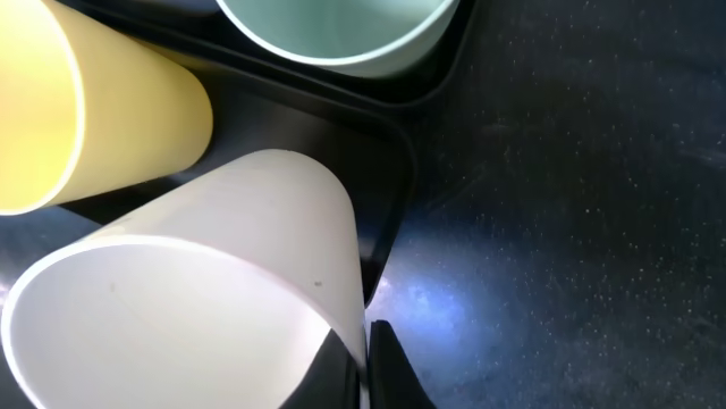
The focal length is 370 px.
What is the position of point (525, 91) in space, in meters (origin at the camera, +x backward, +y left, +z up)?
(-0.156, -0.070, 0.049)

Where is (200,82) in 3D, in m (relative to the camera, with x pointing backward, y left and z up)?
(-0.179, 0.078, 0.061)

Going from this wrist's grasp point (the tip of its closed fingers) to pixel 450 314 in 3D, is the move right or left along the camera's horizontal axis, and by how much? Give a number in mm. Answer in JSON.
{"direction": "right", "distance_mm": 43}

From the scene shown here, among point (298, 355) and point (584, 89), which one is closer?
point (298, 355)

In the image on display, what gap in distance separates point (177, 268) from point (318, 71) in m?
0.10

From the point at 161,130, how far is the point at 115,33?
35mm

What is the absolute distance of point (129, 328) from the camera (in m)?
0.09

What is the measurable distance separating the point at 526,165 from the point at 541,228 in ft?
0.10

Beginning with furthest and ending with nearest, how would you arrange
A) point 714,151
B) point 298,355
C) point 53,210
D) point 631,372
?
point 53,210 > point 631,372 > point 714,151 > point 298,355

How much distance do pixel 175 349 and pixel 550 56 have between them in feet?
0.56

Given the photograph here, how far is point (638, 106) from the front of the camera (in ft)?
0.49

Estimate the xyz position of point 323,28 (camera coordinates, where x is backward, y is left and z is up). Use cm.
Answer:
(-16.4, 1.7, 7.9)

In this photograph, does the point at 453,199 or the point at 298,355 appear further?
the point at 453,199

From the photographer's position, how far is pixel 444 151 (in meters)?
0.17

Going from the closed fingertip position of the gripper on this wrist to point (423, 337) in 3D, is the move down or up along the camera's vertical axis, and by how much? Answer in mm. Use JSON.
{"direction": "down", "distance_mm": 30}

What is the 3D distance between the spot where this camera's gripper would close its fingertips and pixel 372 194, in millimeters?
89

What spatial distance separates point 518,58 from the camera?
0.15 meters

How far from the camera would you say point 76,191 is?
120 mm

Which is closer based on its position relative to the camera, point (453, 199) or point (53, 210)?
point (453, 199)

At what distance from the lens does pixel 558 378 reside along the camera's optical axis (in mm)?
174

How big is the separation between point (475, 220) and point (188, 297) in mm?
121

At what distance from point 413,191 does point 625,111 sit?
3.64 inches

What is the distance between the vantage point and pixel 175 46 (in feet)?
0.58

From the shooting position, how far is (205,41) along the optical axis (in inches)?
6.81

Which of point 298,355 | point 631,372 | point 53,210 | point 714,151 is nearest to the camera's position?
point 298,355

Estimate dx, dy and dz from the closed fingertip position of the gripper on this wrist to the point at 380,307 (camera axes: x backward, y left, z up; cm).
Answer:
(-8.8, -0.9, -1.5)

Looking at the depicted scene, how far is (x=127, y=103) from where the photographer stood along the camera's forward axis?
0.403 ft
